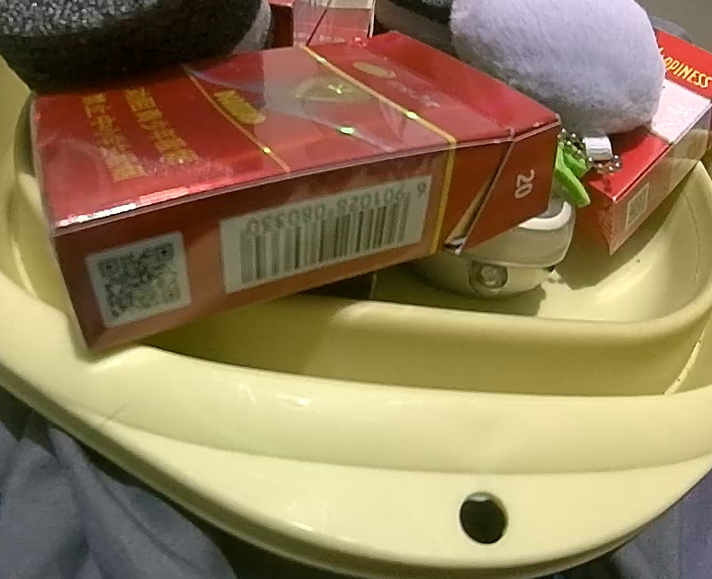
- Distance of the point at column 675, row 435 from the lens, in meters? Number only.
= 0.074
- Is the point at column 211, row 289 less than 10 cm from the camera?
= yes
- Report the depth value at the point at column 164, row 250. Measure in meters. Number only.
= 0.064
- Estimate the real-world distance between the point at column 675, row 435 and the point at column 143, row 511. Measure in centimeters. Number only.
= 8.4
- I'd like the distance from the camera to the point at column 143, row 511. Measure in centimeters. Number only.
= 7.3
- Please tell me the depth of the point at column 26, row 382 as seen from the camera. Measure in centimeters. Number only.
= 6.8
